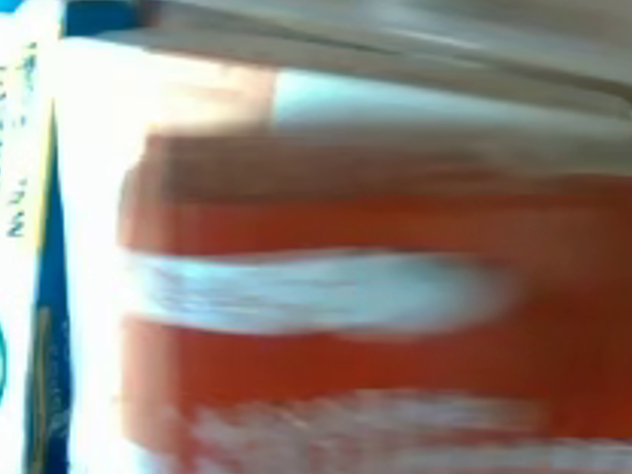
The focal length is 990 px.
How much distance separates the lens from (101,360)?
0.490ft

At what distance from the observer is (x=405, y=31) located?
0.17 metres

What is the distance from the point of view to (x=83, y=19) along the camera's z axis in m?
0.14

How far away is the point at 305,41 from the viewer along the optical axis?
17.1cm

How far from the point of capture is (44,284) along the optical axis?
0.15m

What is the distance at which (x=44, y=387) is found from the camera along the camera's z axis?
0.512ft

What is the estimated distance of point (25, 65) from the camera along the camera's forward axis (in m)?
0.14

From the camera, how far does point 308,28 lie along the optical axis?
0.17 m

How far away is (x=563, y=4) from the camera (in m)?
0.16
